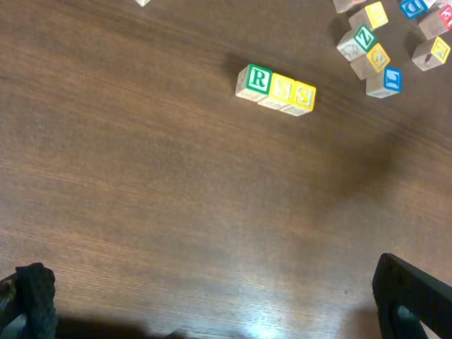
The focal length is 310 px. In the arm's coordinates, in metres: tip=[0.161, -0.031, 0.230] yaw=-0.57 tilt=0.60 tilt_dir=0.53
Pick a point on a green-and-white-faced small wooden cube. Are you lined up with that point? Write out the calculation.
Green-and-white-faced small wooden cube: at (253, 88)
Spot straight below the gripper: (134, 216)
Offset right in the picture ~ 0.127 m
Offset up in the picture ~ 0.144 m
Picture right, in the arm's axes = (cos(yaw), sin(yaw)) = (cos(-0.57), sin(-0.57)) = (0.842, -0.540)
Picture up, in the arm's axes = (-sin(yaw), cos(yaw)) = (0.540, 0.842)
Move = offset right * picture right + offset up * picture up = 0.127 * (0.842, -0.540) + 0.144 * (0.540, 0.842) = (0.185, 0.053) m
Target = tip + move = (0.161, -0.031) + (0.185, 0.053) = (0.346, 0.022) m
Distance to move = sqrt(0.185**2 + 0.053**2) = 0.192 m
Lined up (within 0.02 m)? 0.192 >= 0.02, so no
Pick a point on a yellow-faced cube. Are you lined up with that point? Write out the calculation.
Yellow-faced cube: at (282, 84)
Spot straight below the gripper: (134, 216)
Offset right in the picture ~ 0.164 m
Offset up in the picture ~ 0.152 m
Picture right, in the arm's axes = (cos(yaw), sin(yaw)) = (cos(-0.57), sin(-0.57)) = (0.842, -0.540)
Picture up, in the arm's axes = (-sin(yaw), cos(yaw)) = (0.540, 0.842)
Move = offset right * picture right + offset up * picture up = 0.164 * (0.842, -0.540) + 0.152 * (0.540, 0.842) = (0.220, 0.039) m
Target = tip + move = (0.161, -0.031) + (0.220, 0.039) = (0.381, 0.008) m
Distance to move = sqrt(0.220**2 + 0.039**2) = 0.223 m
Lined up (within 0.02 m)? 0.223 >= 0.02, so no
